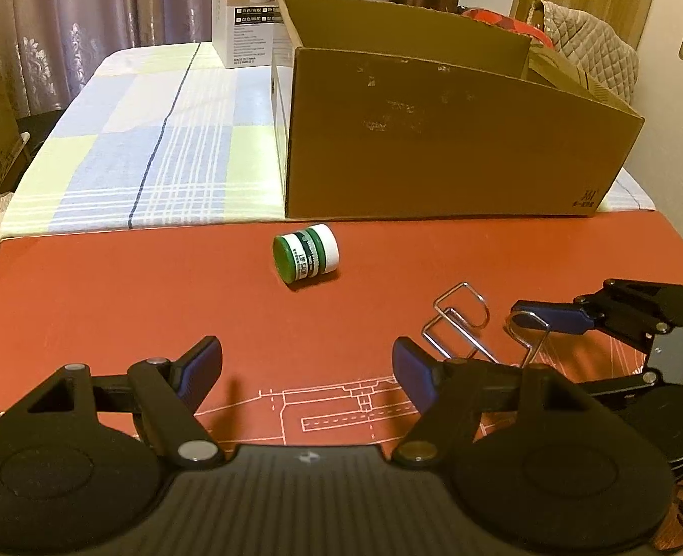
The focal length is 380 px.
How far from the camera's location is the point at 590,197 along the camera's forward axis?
32.0cm

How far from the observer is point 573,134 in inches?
9.71

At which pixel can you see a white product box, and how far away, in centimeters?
[257,1], 37.5 centimeters

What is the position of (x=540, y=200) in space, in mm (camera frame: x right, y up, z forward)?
(185, 67, 306)

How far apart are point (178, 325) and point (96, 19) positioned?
1.43m

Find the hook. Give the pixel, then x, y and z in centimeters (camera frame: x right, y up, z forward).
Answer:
(461,321), at (7.9, -2.9, 23.7)

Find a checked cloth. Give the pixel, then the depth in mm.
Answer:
[142,143], 305 mm

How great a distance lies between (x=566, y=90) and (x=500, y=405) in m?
0.41

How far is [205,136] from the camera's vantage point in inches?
12.80

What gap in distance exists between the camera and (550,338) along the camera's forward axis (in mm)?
237

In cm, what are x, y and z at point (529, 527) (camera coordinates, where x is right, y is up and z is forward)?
(2.9, -3.8, 4.2)

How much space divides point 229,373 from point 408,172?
6.94 inches

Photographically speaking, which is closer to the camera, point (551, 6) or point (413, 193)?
point (413, 193)

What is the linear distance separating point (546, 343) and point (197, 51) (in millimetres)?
589

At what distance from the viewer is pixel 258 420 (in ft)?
0.58

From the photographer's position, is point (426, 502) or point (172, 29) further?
point (172, 29)

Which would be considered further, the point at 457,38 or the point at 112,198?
the point at 457,38

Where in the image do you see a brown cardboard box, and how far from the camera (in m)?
(444,132), 0.229 m

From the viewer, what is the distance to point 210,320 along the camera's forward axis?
20.9cm

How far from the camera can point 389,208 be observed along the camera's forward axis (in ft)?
0.92

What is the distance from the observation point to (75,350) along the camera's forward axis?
177mm
